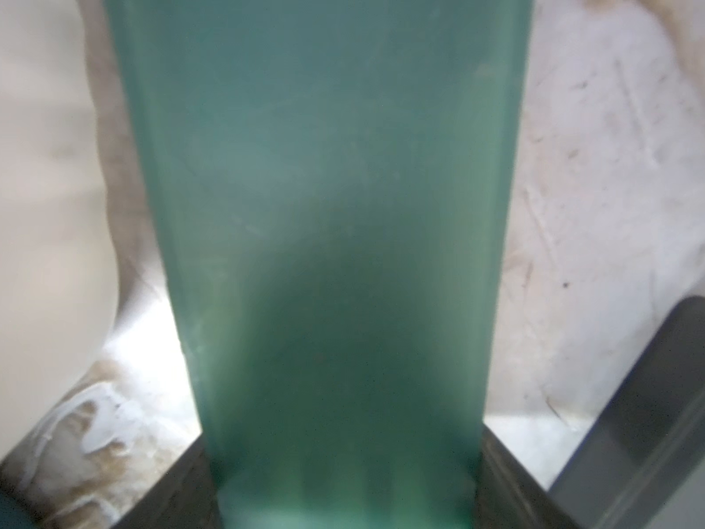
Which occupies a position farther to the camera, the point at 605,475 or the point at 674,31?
the point at 605,475

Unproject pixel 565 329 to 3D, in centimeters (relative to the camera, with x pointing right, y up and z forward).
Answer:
(6.9, -2.0, 9.7)

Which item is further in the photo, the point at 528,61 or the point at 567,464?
the point at 567,464

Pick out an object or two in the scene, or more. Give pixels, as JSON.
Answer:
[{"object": "dark green pencil case", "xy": [324, 229]}]

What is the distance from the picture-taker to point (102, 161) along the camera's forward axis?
0.244ft

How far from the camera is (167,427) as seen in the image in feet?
0.332

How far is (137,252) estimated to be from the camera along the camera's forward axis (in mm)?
82

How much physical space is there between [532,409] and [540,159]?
0.080 m

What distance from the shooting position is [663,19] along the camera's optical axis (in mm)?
72

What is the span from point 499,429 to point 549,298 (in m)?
0.049

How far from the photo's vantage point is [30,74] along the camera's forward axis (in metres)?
0.066

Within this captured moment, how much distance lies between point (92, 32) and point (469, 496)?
0.148 m

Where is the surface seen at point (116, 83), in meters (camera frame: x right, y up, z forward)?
(-0.056, 0.040, 0.070)

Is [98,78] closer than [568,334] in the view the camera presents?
Yes

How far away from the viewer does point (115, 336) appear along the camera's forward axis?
0.090m

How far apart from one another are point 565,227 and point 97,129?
127mm

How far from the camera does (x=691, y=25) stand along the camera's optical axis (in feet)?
0.238

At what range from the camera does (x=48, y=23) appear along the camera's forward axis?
0.065 meters
